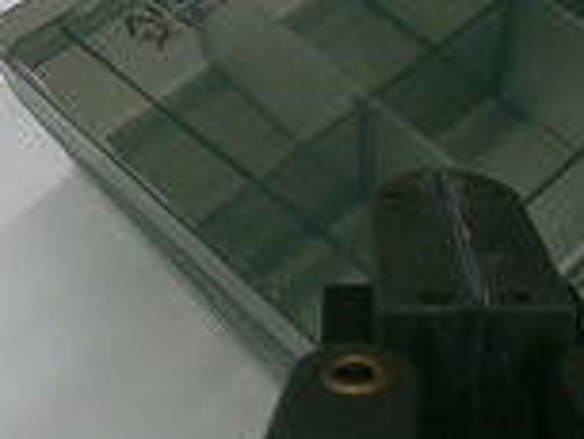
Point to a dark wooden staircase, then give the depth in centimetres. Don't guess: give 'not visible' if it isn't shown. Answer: not visible
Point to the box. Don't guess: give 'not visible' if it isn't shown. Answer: (479, 13)
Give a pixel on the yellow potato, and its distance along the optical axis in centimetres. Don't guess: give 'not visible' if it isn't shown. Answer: not visible
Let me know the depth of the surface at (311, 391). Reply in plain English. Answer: Close to 6.9 centimeters.
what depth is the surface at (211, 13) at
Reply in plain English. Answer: Roughly 20.5 centimeters.
